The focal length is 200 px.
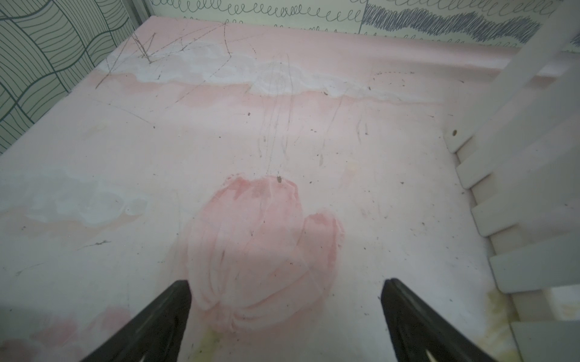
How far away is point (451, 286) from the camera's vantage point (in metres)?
0.14

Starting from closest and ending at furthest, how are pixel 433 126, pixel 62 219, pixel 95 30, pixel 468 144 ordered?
pixel 62 219 < pixel 468 144 < pixel 433 126 < pixel 95 30

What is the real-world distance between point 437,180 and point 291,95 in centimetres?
16.9

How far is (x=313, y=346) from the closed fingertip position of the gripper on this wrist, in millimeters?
50

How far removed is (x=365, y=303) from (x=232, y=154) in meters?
0.15

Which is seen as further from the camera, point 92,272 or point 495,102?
point 495,102

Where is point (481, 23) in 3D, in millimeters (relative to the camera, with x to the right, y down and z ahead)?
(321, -234, 333)

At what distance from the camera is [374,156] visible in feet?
0.64

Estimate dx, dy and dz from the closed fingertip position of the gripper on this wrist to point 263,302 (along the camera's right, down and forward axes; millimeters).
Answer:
(-15, 24, 33)

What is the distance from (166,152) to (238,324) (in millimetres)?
150

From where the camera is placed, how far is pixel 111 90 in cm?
23.6

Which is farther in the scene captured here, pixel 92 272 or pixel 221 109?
pixel 221 109

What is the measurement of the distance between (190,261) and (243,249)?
0.118 ft

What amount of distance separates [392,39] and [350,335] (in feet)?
1.25

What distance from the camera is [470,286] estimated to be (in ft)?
0.45

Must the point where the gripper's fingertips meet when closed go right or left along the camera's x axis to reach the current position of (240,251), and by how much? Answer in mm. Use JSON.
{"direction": "left", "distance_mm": 33}

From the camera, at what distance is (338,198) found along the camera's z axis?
0.555 ft

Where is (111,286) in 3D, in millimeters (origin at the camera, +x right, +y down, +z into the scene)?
(-113, 67, 131)

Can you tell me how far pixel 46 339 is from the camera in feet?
0.38

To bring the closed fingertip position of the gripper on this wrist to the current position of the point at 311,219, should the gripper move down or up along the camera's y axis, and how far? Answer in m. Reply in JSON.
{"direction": "up", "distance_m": 0.019}

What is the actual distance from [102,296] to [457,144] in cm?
30.1

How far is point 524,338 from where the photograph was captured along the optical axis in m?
0.12

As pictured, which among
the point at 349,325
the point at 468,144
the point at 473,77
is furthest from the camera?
the point at 473,77

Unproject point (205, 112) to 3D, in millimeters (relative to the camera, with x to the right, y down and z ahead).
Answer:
(-87, -65, 221)

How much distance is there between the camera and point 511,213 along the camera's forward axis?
5.35 inches

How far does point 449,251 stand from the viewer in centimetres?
14.8

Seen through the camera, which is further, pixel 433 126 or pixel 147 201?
pixel 433 126
